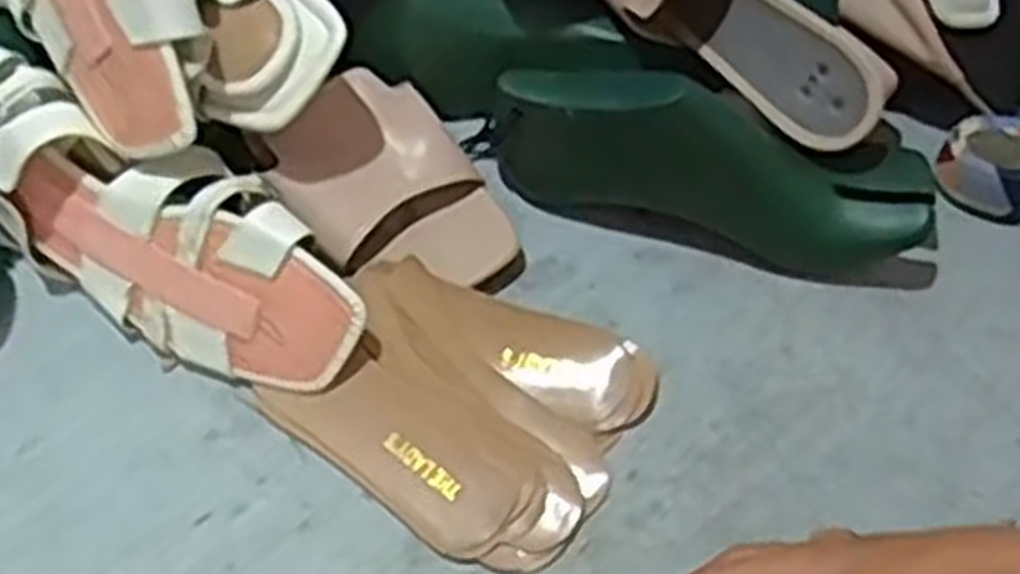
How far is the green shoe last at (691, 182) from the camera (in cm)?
64.8
